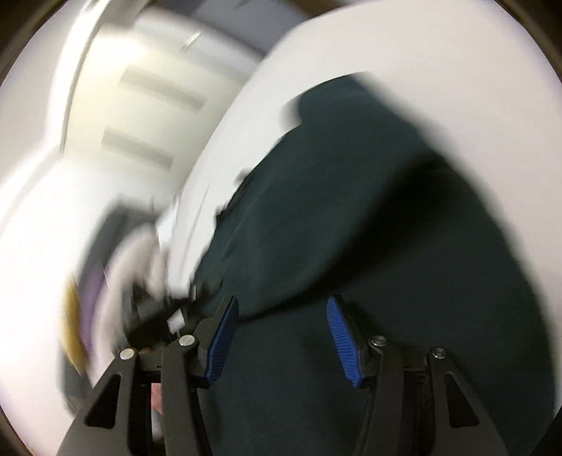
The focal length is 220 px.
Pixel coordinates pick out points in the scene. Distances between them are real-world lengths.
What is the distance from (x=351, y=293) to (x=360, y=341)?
0.058m

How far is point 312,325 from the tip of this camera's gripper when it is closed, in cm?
3.7

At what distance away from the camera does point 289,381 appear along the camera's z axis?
0.142m

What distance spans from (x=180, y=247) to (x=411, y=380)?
0.834 meters

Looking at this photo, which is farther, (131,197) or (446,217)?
(131,197)

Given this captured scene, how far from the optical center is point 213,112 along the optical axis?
195.7cm

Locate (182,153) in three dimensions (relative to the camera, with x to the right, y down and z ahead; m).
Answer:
(-1.152, -1.077, 2.220)

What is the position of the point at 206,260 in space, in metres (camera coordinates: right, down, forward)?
(-0.138, 0.031, 0.391)

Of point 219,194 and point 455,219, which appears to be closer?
point 455,219

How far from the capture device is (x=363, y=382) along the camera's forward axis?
60mm

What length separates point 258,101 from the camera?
579 mm

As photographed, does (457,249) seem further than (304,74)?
No

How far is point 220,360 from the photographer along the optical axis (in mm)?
78

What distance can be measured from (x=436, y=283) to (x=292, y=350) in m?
0.114

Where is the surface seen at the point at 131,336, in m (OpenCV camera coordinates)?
(-0.207, 0.131, 0.229)

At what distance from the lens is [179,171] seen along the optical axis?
7.814 ft

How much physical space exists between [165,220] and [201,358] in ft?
5.849

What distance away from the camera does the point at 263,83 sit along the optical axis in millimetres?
657

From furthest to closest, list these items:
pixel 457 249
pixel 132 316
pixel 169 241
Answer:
1. pixel 169 241
2. pixel 132 316
3. pixel 457 249

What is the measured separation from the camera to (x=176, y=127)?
1.970 meters

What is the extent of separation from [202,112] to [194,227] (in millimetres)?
1973

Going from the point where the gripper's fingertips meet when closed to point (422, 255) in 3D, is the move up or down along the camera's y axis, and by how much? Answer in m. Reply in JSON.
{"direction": "up", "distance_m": 0.030}

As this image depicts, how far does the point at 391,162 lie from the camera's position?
11.6 centimetres

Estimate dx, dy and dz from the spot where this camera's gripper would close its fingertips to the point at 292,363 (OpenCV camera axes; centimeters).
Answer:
(0.8, 5.6, 1.9)

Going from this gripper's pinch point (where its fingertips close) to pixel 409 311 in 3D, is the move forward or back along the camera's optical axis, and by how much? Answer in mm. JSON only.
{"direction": "back", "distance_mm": 29}

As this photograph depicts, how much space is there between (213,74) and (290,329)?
2.461 metres

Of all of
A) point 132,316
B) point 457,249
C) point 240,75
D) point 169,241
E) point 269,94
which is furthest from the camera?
point 240,75
